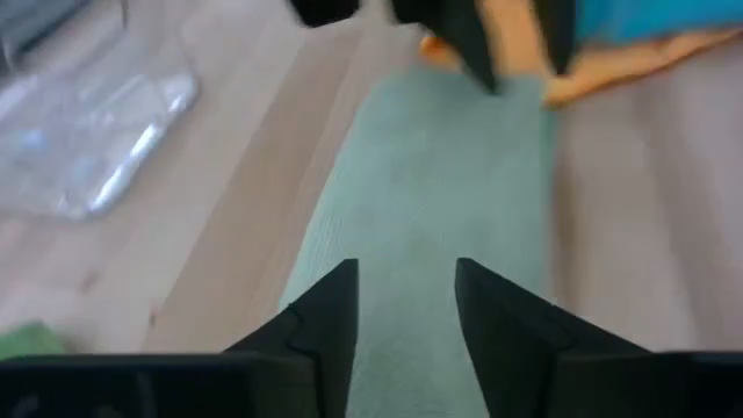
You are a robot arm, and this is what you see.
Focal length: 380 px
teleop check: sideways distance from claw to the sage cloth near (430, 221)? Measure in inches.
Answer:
Right: 0.7 in
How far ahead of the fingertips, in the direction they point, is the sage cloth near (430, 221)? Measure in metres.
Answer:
0.083 m
